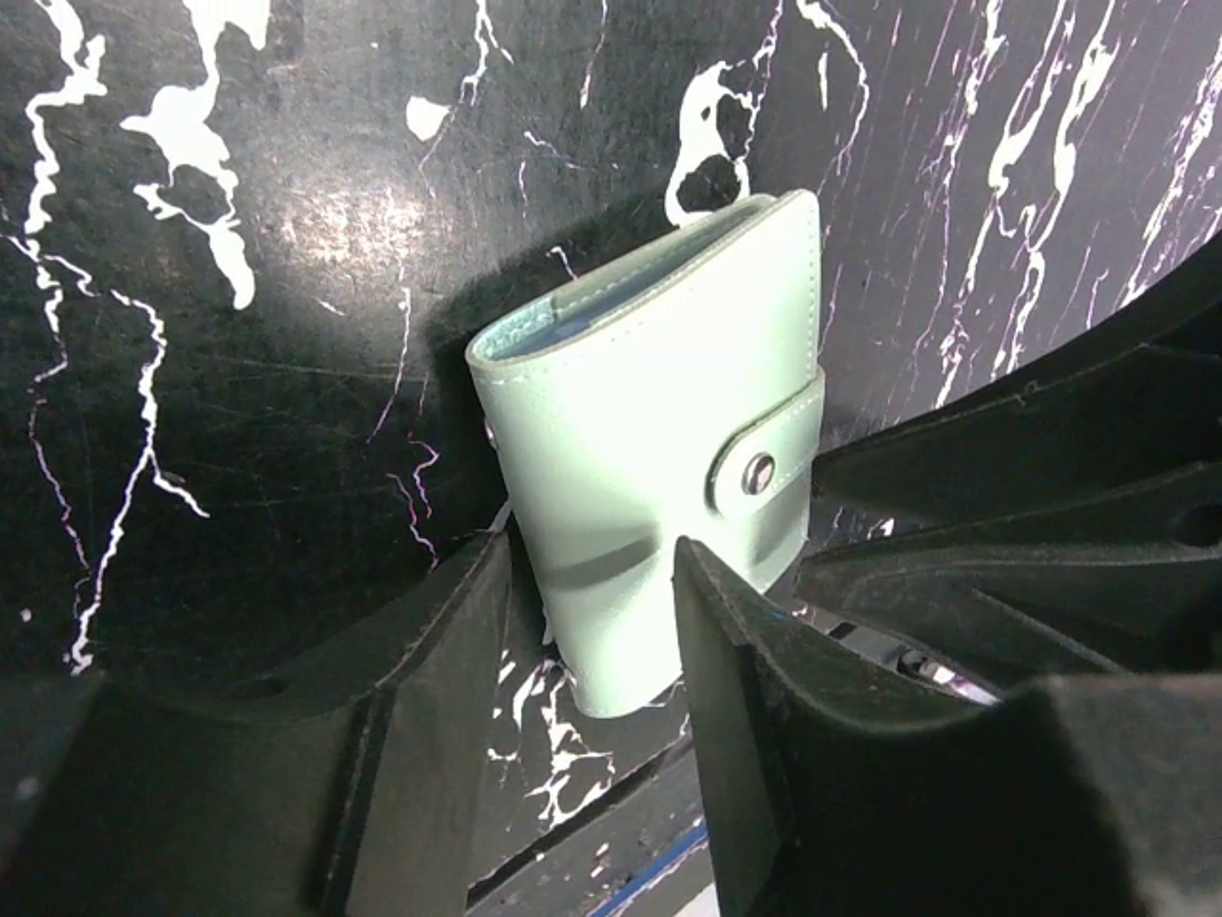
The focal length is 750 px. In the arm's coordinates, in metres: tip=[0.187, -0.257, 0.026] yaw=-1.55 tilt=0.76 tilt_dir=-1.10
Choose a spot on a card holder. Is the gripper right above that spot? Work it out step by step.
Card holder: at (652, 392)
Where the gripper would land: (587, 555)
Gap right in the image ≈ 0.009 m
Gap up in the image ≈ 0.036 m
Image right, in the arm's axes = (cos(yaw), sin(yaw)) = (cos(-1.55), sin(-1.55)) = (0.021, -1.000)
Image up, in the arm's axes = (-sin(yaw), cos(yaw)) = (1.000, 0.021)
Move = gap right × image right + gap up × image up = 0.009 × (0.021, -1.000) + 0.036 × (1.000, 0.021) = (0.036, -0.008) m
Target = tip + move = (0.187, -0.257) + (0.036, -0.008) = (0.223, -0.265) m
Length of the move = √(0.036² + (-0.008)²) = 0.037 m
Lined up (within 0.02 m)? 0.037 ≥ 0.02, so no
